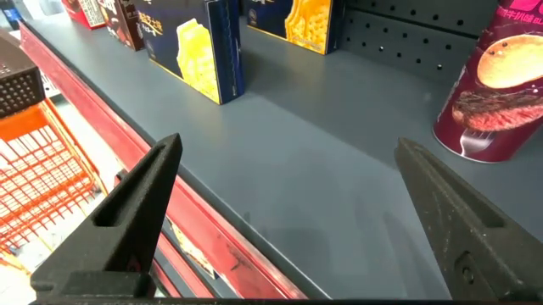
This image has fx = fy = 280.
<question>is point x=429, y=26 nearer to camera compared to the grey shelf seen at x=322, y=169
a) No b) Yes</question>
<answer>a</answer>
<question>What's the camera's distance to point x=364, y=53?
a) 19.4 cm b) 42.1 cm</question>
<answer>b</answer>
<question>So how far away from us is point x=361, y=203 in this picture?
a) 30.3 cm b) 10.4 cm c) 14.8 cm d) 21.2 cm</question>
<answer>d</answer>
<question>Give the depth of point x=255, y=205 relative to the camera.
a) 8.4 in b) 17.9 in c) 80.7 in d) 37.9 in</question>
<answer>a</answer>
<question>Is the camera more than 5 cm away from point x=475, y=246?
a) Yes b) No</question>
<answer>a</answer>
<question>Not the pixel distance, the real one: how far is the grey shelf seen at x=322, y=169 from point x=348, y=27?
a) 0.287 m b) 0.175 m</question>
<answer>a</answer>
